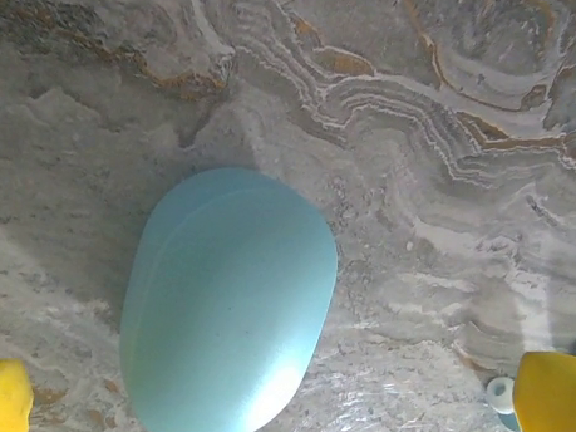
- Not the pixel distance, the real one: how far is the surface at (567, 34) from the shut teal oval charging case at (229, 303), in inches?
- 4.9 inches.
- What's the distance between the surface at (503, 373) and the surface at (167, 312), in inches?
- 5.7 inches.
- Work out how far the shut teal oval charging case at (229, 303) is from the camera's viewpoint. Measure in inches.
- 3.7 inches.
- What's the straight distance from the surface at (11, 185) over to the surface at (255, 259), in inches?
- 2.0 inches.
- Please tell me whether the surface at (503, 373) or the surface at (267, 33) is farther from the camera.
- The surface at (503, 373).
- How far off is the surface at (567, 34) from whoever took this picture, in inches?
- 5.6 inches.
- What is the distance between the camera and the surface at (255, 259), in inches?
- 3.7 inches.
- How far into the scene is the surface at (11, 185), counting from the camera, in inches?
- 3.8 inches.
